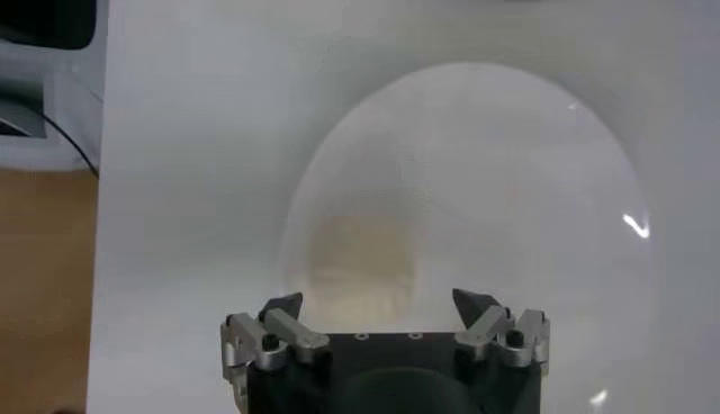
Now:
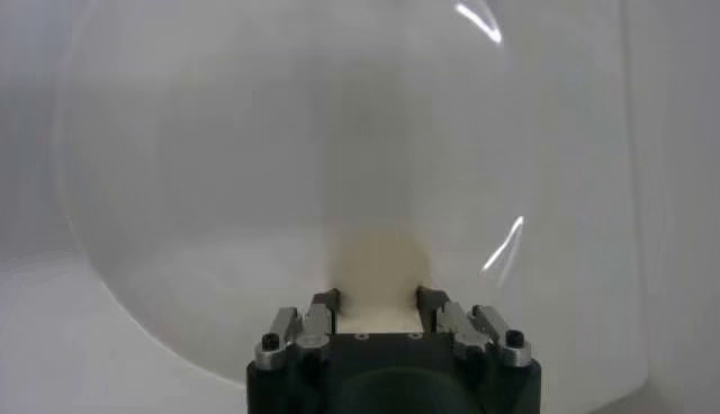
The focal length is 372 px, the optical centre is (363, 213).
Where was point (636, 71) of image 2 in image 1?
out of view
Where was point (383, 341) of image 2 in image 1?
on the gripper
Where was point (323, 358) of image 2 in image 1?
on the gripper
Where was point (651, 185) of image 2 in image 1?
out of view
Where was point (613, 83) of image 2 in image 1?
out of view
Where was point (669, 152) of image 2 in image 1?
out of view
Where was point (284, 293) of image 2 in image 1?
hidden
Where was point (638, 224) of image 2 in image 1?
out of view
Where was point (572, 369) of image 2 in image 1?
out of view
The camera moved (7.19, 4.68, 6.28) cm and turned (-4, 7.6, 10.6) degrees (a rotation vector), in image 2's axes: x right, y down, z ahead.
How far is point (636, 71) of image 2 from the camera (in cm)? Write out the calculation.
Match in image 1: out of view, so can't triangulate
Depth ~ 34.9 cm
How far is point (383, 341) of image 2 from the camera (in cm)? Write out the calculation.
Match in image 1: it moves with the camera, so can't triangulate
Depth ~ 16.0 cm
